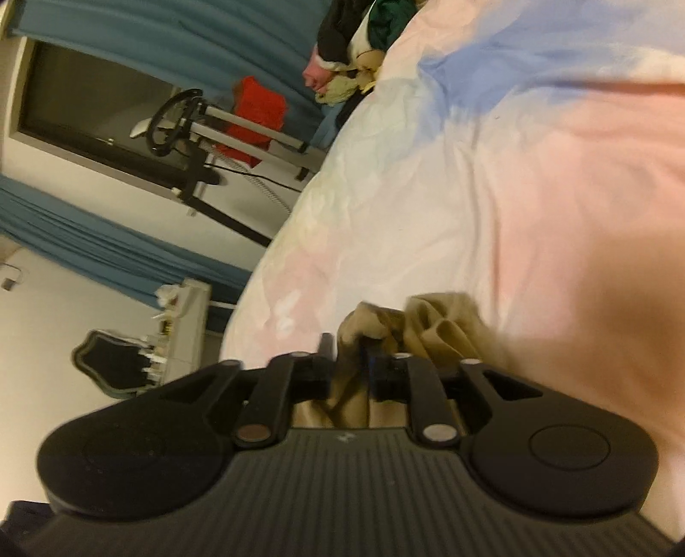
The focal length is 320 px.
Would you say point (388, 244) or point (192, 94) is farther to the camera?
point (192, 94)

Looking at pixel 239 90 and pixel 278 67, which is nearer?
pixel 239 90

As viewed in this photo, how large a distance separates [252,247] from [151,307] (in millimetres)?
804

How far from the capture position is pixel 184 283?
163.0 cm

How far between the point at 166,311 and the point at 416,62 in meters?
1.77

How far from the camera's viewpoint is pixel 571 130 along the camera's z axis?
152mm

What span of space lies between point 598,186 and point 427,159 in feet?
0.55

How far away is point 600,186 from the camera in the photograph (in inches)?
5.16

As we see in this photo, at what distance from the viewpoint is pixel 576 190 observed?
0.15 metres

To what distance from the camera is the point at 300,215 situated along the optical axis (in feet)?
1.66

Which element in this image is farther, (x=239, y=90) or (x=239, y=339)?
(x=239, y=90)

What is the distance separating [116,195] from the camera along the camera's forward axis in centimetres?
142.7

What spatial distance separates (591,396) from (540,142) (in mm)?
161

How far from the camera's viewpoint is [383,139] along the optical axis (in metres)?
0.35

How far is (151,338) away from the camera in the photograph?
1.49 m

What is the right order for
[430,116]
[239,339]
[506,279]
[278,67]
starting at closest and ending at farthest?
[506,279] < [430,116] < [239,339] < [278,67]

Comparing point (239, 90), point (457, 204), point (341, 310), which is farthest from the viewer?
point (239, 90)

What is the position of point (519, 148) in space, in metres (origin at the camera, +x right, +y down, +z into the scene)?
(0.122, -0.081, 0.190)

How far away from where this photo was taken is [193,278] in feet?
5.71

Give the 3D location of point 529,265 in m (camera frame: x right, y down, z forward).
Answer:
(0.107, 0.001, 0.165)

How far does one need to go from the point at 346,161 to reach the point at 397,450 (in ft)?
1.36

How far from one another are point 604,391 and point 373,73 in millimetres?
1043

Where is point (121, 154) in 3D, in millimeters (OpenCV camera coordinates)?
(-1284, -620, 1400)
